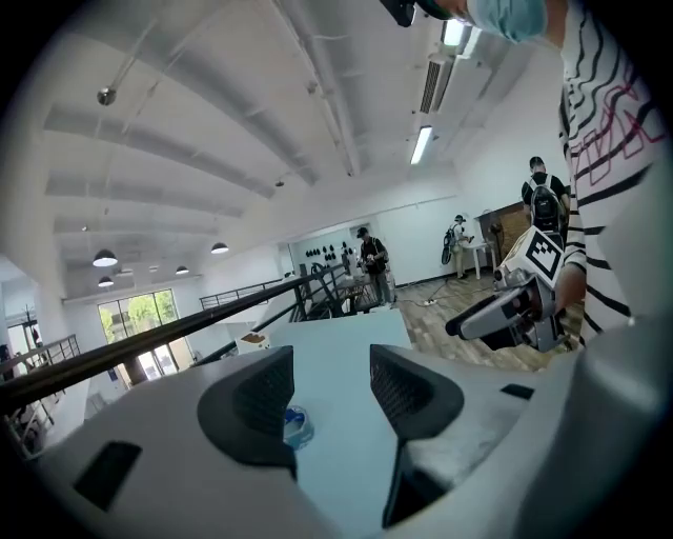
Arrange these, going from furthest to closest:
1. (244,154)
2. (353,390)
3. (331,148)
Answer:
(331,148) > (244,154) > (353,390)

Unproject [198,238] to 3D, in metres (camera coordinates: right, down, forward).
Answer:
(-5.133, -1.160, 4.808)

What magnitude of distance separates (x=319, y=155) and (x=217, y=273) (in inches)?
240.87

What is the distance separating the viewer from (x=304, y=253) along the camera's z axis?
6495 millimetres

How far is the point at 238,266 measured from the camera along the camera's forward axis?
571.7 centimetres

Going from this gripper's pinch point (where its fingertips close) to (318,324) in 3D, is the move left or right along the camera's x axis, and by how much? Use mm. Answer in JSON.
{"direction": "left", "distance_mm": 121}

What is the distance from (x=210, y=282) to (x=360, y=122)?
307.49 inches

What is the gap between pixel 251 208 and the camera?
5.342 meters

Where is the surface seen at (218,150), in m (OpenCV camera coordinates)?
(-2.401, -2.445, 2.351)

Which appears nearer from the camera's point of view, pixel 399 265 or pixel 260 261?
pixel 399 265

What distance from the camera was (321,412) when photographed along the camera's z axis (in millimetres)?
323

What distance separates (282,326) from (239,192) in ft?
15.739

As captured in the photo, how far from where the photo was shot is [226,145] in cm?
234.6

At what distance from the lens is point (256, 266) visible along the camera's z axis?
555.5 cm

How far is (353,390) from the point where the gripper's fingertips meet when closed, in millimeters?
396

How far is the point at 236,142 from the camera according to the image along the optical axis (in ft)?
7.768

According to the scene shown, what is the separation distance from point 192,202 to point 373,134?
16.488ft

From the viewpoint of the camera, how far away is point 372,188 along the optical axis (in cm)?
438.0

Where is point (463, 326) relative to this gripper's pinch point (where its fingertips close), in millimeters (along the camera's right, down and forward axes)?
(153, 19, 54)

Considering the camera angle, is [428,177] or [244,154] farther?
[428,177]

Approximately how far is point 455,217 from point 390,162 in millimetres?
2475

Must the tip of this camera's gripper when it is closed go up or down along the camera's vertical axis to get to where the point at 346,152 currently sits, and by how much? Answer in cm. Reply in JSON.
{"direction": "up", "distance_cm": 276.6}

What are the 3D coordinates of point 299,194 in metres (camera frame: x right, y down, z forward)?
(-1.217, -2.504, 4.937)

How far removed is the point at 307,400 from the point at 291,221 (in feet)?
17.448

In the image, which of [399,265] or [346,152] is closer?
[346,152]

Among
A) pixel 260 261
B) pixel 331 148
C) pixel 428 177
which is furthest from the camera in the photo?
pixel 260 261

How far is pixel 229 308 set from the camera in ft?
2.717
